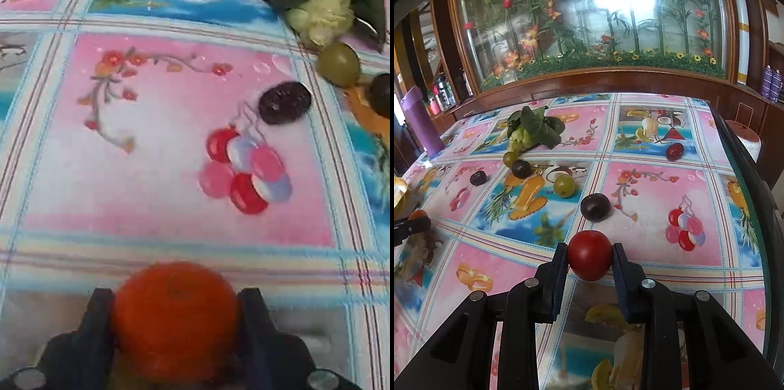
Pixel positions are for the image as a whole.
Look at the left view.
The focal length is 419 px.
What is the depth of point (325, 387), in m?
0.069
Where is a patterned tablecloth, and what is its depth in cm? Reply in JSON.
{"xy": [113, 146], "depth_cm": 17.5}
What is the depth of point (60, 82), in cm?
19.6
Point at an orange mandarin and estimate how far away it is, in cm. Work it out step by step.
Pixel: (174, 320)
Edge pixels: (112, 322), (237, 322)
Span in pixels = 237 - 112 = 125 px
True span ≈ 3.1 cm
Depth = focal length * true span / span in pixels = 419 * 3.1 / 125 = 10.4 cm
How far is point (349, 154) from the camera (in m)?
0.189
